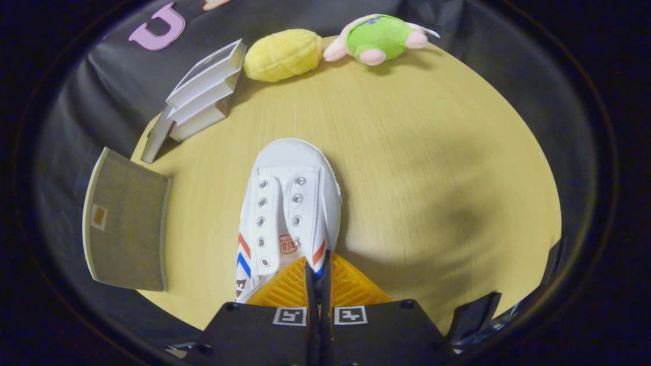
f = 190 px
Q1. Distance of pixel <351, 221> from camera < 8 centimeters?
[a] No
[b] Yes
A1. a

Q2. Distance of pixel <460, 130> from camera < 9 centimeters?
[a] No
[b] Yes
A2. a

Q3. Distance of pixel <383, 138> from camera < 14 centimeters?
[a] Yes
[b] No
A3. b

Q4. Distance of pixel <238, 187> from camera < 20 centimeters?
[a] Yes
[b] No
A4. b

